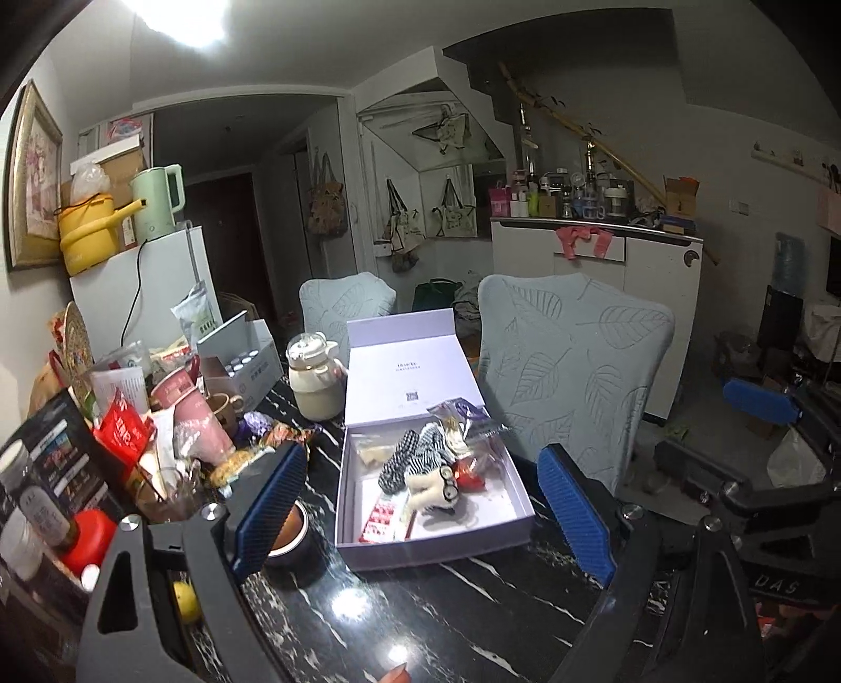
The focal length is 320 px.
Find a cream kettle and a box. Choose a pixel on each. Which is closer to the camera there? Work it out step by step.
Cream kettle: at (316, 373), depth ≈ 55.3 cm
Box: at (235, 338), depth ≈ 69.7 cm
Depths: 55.3 < 69.7
Answer: cream kettle
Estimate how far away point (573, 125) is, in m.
1.400
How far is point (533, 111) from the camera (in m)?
1.534
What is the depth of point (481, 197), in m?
2.542
